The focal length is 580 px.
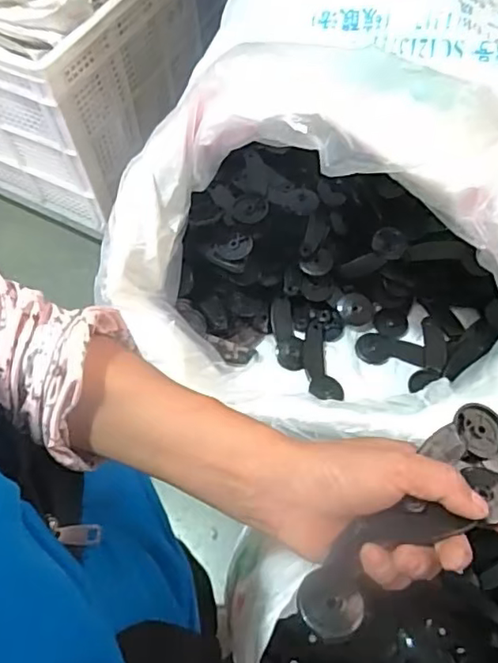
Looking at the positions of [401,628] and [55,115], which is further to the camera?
[55,115]

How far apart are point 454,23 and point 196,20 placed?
2.656 feet

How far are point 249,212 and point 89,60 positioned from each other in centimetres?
70.6

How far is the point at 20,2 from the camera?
0.97m

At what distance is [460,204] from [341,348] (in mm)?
229

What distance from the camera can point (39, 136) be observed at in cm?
117.6

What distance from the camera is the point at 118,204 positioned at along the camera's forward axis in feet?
1.68

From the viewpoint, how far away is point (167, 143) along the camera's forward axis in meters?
0.48

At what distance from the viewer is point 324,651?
66.7cm

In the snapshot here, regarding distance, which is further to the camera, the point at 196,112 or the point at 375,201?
the point at 375,201

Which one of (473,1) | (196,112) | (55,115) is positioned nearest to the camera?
(196,112)

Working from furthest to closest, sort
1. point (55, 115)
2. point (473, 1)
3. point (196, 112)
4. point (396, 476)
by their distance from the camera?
point (55, 115) → point (473, 1) → point (196, 112) → point (396, 476)

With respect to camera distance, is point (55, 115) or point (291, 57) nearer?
point (291, 57)

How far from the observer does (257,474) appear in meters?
0.33

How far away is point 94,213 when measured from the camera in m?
1.34

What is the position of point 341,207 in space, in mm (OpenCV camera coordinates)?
(92, -124, 574)

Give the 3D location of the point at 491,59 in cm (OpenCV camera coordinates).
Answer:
(21.2, -23.8, 50.2)

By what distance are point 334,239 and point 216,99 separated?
20.2 cm

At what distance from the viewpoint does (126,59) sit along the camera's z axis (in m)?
1.13

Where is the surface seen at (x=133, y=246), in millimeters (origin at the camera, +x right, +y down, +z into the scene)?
(-101, -74, 506)

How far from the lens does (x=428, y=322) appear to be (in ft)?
1.87

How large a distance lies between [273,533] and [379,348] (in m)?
0.28

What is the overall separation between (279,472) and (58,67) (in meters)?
0.94
